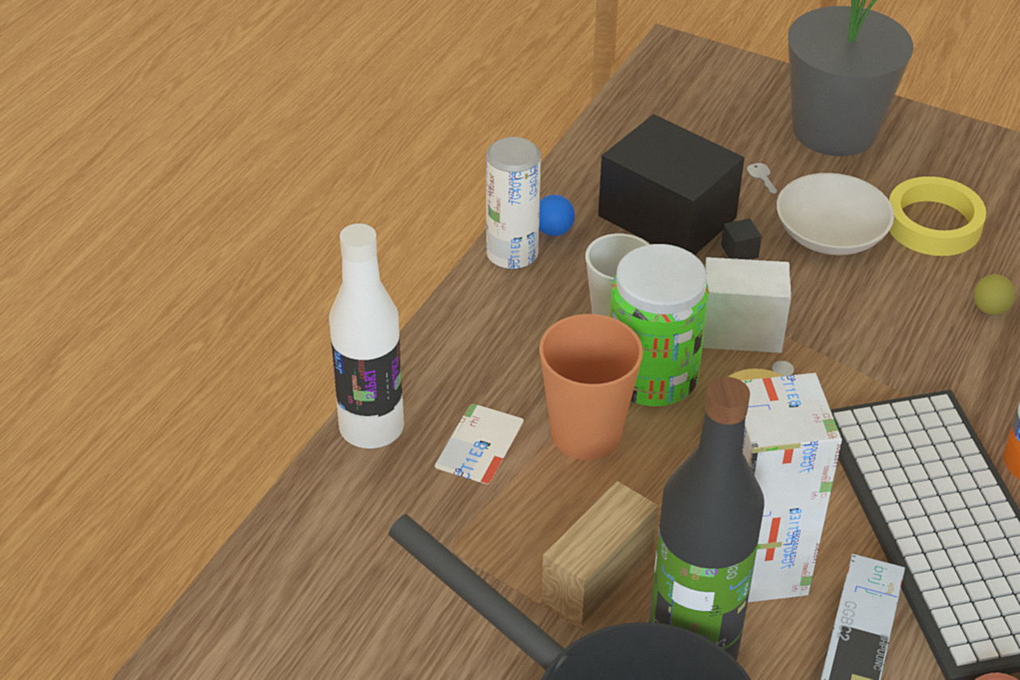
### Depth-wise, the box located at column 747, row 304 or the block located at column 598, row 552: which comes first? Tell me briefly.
The block is the nearer one.

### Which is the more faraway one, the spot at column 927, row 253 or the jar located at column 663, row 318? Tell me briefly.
the spot at column 927, row 253

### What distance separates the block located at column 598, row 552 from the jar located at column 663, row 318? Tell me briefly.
It's about 0.24m.

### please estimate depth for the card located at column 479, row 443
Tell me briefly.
It's 1.56m away.

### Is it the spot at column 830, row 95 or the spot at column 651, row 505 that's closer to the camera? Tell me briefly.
That's the spot at column 651, row 505.

